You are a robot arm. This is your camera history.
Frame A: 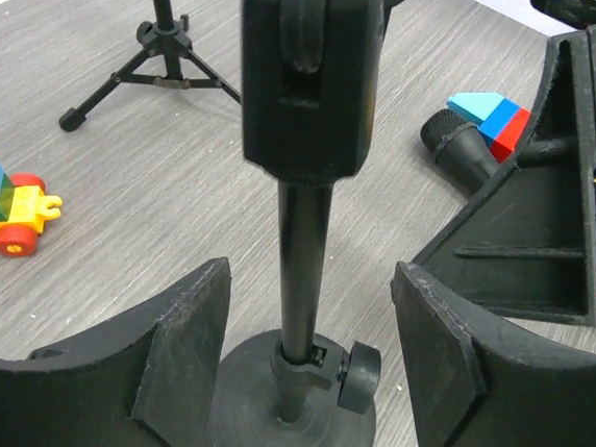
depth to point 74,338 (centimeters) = 8.5
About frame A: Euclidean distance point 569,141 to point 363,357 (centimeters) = 11.9
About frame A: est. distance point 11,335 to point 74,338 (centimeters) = 28.4
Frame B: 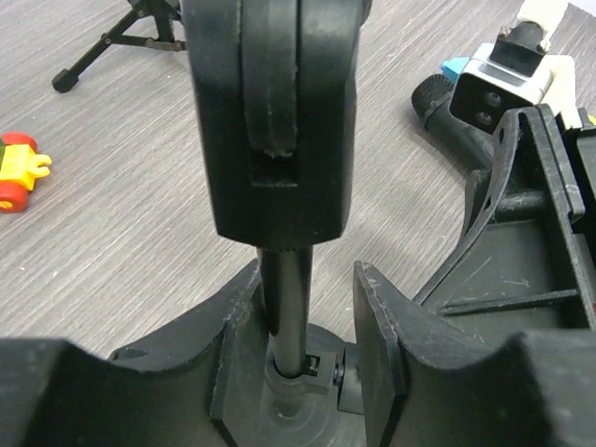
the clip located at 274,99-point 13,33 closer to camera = clip located at 274,99
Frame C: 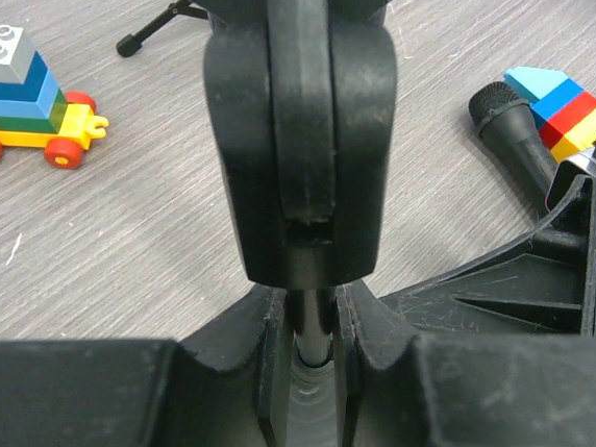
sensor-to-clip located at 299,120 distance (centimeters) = 6.0
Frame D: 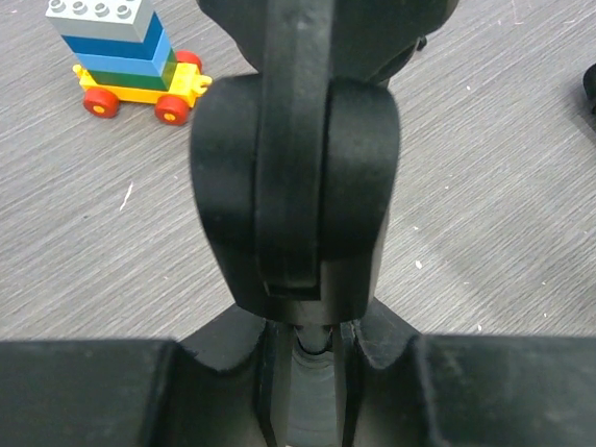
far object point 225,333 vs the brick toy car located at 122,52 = brick toy car located at 122,52
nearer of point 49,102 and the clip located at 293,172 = clip located at 293,172
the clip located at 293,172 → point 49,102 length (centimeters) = 43.6
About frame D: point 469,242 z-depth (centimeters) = 34.0
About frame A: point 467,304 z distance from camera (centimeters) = 10.1
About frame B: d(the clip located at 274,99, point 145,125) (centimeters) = 37.6
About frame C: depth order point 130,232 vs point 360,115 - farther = point 130,232
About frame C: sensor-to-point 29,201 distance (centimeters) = 36.1
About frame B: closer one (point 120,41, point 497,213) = point 497,213
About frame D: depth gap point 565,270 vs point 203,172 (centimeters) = 27.2
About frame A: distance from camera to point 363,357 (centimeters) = 19.7
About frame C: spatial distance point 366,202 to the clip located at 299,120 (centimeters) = 1.8
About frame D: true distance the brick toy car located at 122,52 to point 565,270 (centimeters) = 36.9
